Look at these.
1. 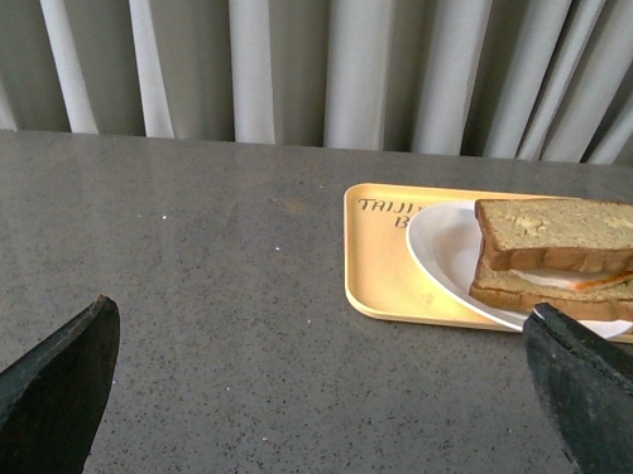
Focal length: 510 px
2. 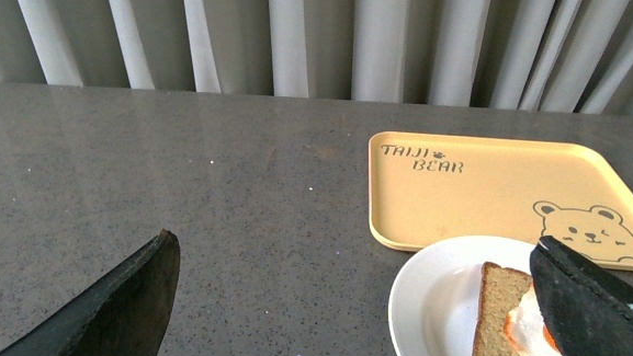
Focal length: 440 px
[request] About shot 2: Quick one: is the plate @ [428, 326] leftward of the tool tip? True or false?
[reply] false
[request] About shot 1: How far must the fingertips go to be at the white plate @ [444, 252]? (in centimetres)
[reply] The white plate @ [444, 252] is located 41.3 cm from the end effector's fingertips.
